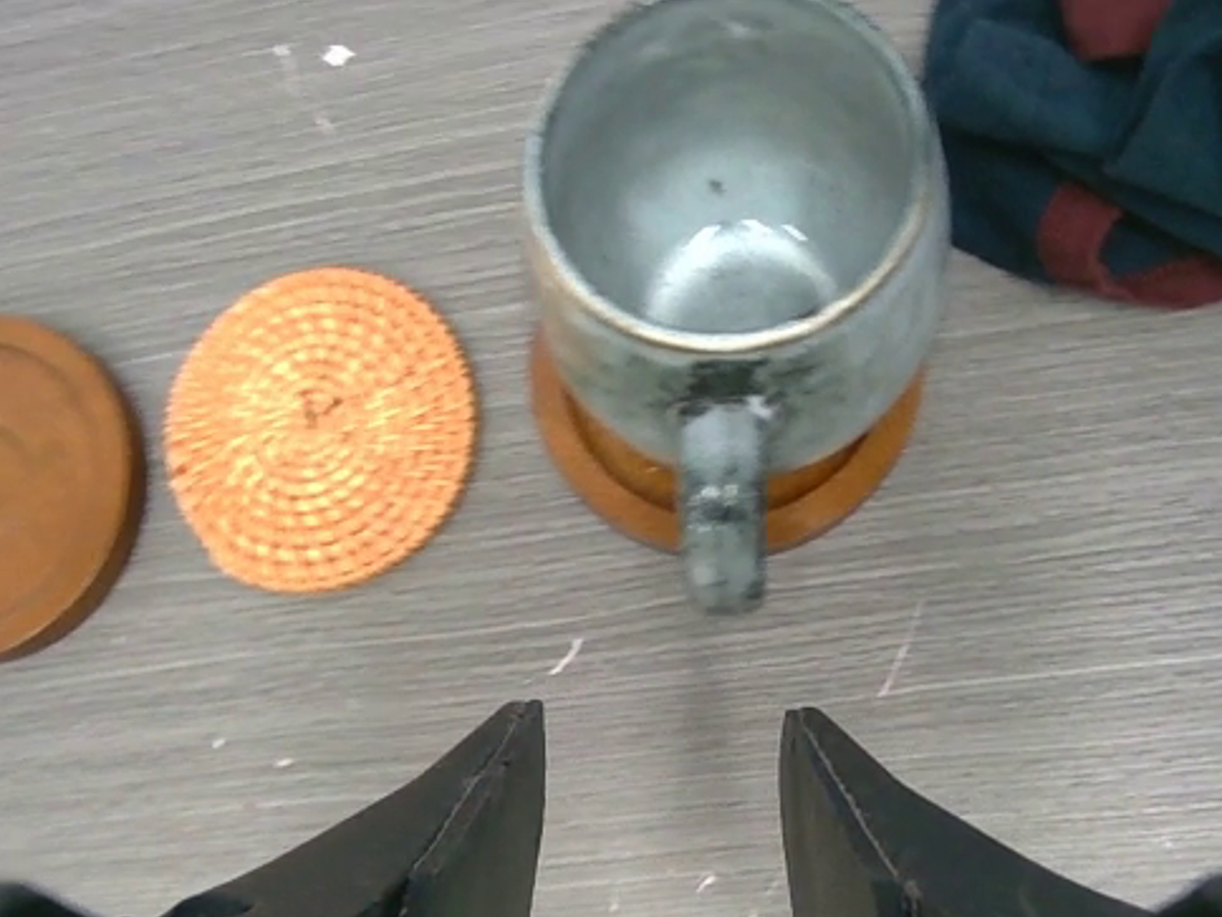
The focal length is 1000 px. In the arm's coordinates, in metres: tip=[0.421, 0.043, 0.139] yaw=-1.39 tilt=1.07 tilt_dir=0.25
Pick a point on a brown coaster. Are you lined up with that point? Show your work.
Brown coaster: pixel (11, 450)
Going straight down, the gripper lands at: (722, 761)
Error right in the picture ~ -0.218 m
Error up in the picture ~ 0.095 m
Picture right, in the arm's axes = (cos(yaw), sin(yaw)) = (cos(-1.39), sin(-1.39)) = (0.180, -0.984)
Picture up, in the arm's axes = (-sin(yaw), cos(yaw)) = (0.984, 0.180)
Move = error right * picture right + error up * picture up = -0.218 * (0.180, -0.984) + 0.095 * (0.984, 0.180) = (0.054, 0.232) m
Target = tip + move = (0.421, 0.043) + (0.054, 0.232) = (0.475, 0.275) m
Length of the move = sqrt(0.054**2 + 0.232**2) = 0.238 m
Lined up (within 0.02 m)? 0.238 >= 0.02, so no
